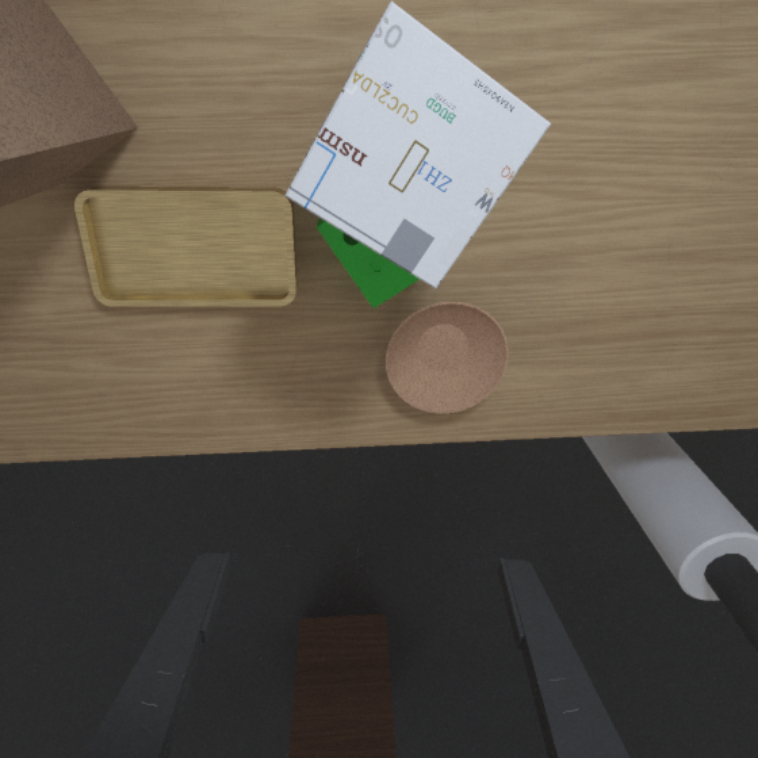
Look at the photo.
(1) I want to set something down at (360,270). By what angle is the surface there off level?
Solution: approx. 0 deg
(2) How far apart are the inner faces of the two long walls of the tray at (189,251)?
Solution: approx. 7 cm
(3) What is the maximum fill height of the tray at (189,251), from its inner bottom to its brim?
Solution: approx. 1 cm
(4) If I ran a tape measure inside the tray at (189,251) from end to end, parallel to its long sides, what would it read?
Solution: approx. 13 cm
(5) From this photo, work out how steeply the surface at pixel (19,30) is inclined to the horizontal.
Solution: approx. 90 deg
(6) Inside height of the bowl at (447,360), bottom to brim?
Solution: approx. 2 cm
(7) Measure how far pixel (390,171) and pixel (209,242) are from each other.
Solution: approx. 23 cm
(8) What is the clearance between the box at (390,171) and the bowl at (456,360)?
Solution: approx. 7 cm
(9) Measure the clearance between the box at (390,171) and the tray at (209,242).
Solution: approx. 4 cm
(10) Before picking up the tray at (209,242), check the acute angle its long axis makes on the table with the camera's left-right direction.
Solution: approx. 1 deg
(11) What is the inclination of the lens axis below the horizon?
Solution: approx. 63 deg
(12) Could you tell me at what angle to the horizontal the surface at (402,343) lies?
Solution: approx. 42 deg
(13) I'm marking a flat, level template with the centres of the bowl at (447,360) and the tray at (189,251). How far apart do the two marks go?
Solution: approx. 20 cm
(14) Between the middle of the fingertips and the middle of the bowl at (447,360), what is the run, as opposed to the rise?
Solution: approx. 11 cm
